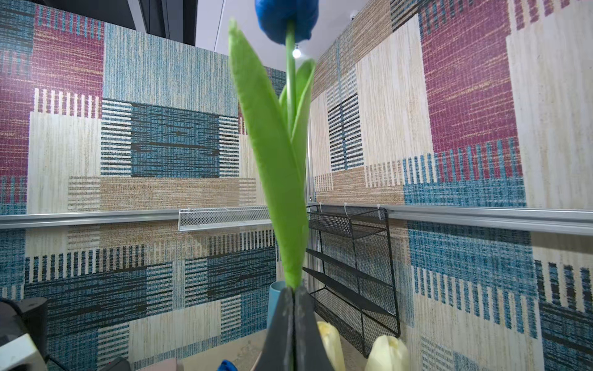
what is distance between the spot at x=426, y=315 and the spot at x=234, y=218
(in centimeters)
Approx. 59.5 cm.
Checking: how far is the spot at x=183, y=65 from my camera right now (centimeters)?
Approx. 71.1 cm.
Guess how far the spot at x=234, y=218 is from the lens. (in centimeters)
Approx. 72.3 cm.
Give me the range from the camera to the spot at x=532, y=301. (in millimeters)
Approx. 343 mm.
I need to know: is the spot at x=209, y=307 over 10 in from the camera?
Yes.
